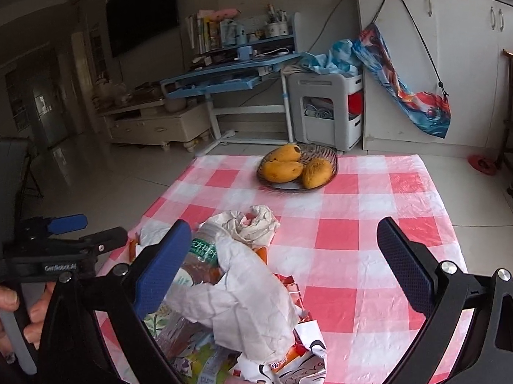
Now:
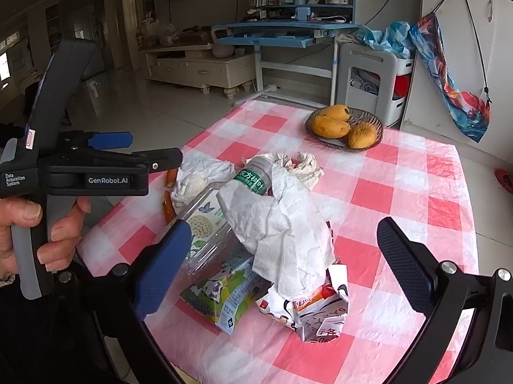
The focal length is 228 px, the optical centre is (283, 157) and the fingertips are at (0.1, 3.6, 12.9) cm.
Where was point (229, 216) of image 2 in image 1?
[170, 304]
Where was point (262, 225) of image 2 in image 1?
[206, 307]
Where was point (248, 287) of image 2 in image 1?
[221, 356]
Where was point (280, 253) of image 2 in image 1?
[238, 325]
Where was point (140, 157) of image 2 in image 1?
[84, 242]
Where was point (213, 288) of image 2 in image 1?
[182, 364]
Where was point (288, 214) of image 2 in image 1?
[240, 285]
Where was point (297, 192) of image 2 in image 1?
[245, 259]
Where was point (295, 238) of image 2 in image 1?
[248, 309]
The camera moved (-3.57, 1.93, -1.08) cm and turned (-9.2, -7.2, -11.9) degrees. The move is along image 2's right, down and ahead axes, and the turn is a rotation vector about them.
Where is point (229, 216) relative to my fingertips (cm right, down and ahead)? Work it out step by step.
Match in image 1: (170, 304)
Lens distortion: too large to triangulate
Estimated depth ≈ 13.7 cm
Right of the camera ≈ -3.4 cm
Down from the camera ≈ 3.7 cm
Offset = (right, down, depth) − fingertips = (-3.4, 3.7, 13.7) − (0.1, 3.6, 12.9) = (-3.5, 0.1, 0.8) cm
If I closed now, would that point be between the fingertips? maybe
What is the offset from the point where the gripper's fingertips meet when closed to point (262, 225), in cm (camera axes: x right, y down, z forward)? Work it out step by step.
Match in image 1: (206, 307)
Lens distortion: too large to triangulate
Estimated depth ≈ 14.6 cm
Right of the camera ≈ -1.4 cm
Down from the camera ≈ 4.5 cm
Offset = (right, down, depth) − fingertips = (-1.4, 4.5, 14.6) − (0.1, 3.6, 12.9) = (-1.5, 0.9, 1.7) cm
If I closed now, would that point be between the fingertips? maybe
